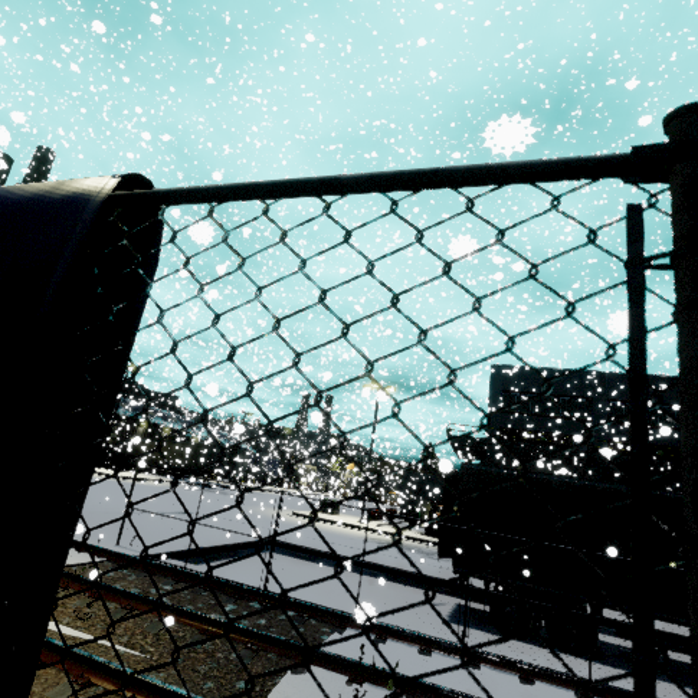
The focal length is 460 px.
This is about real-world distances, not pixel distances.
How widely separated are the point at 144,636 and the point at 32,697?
2134 millimetres

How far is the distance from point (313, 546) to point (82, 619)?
12.0 m

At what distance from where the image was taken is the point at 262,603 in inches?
337

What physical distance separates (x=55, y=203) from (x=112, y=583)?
30.2 ft

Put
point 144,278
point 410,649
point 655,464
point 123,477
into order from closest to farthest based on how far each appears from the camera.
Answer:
point 144,278, point 410,649, point 655,464, point 123,477

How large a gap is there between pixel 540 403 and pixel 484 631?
31.9 meters

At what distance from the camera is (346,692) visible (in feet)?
18.2

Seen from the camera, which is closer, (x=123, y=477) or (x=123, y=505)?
(x=123, y=505)

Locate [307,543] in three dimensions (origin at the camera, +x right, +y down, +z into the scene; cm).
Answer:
(-169, 752, 1774)

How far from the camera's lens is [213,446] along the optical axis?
4690 cm

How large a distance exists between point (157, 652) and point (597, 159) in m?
7.23

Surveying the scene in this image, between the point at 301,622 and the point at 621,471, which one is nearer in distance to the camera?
the point at 621,471

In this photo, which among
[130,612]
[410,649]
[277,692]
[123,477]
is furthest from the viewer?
[123,477]

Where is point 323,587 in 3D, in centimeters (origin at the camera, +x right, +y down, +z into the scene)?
(-78, 674, 1296)

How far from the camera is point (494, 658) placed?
7.48 meters

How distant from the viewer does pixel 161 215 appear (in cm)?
113

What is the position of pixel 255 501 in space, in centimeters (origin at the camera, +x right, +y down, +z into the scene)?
(-824, 1319, 3932)

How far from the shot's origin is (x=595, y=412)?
3914cm

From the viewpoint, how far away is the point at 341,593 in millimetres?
12702

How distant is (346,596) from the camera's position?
12.5m

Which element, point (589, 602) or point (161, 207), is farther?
point (161, 207)

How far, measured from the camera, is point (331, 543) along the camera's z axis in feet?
62.6

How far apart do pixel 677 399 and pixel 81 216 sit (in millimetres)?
45582
